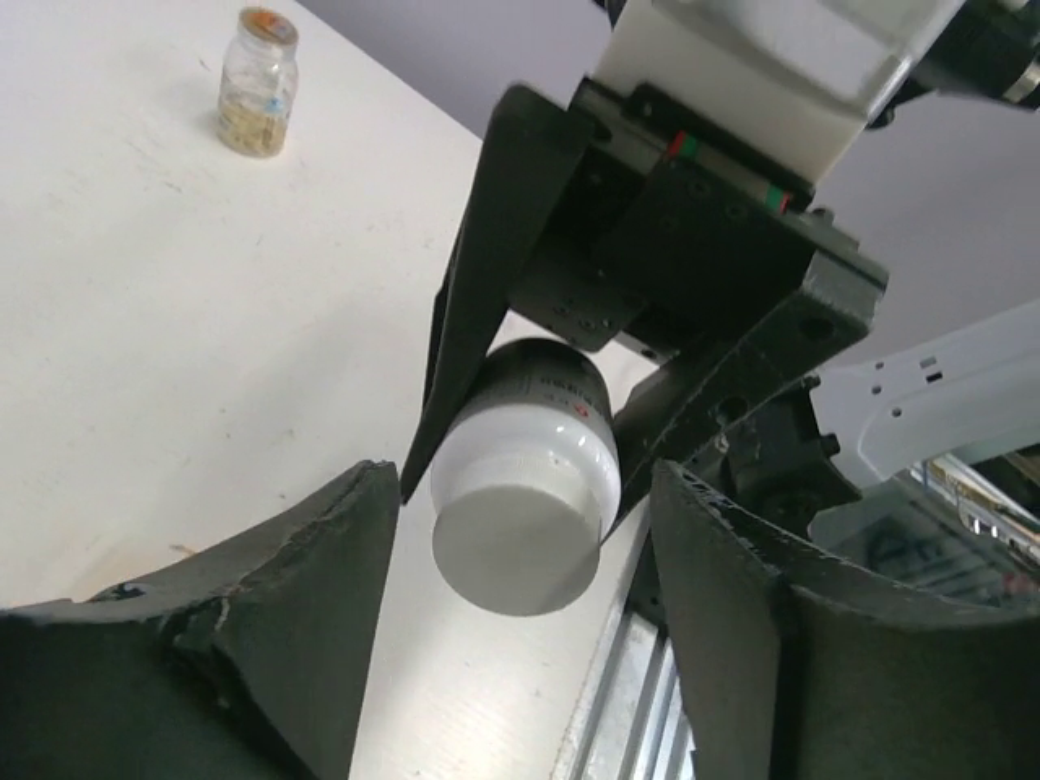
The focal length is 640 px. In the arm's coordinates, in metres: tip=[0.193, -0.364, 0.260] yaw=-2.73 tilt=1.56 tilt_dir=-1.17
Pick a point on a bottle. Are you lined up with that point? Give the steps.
Bottle: at (525, 480)
Going straight down, the gripper lands at: (521, 473)
Error right in the image ~ -0.002 m
Error up in the image ~ -0.005 m
Image right, in the arm's axes = (cos(yaw), sin(yaw)) = (cos(-2.73), sin(-2.73)) = (-0.916, -0.400)
Image up, in the arm's axes = (-sin(yaw), cos(yaw)) = (0.400, -0.916)
Move = error right * image right + error up * image up = -0.002 * (-0.916, -0.400) + (-0.005) * (0.400, -0.916) = (0.000, 0.005) m
New position = tip + move = (0.193, -0.364) + (0.000, 0.005) = (0.193, -0.359) m
Length of the move = sqrt(0.000**2 + 0.005**2) = 0.005 m
Lined up (within 0.02 m)? 0.005 < 0.02, so yes
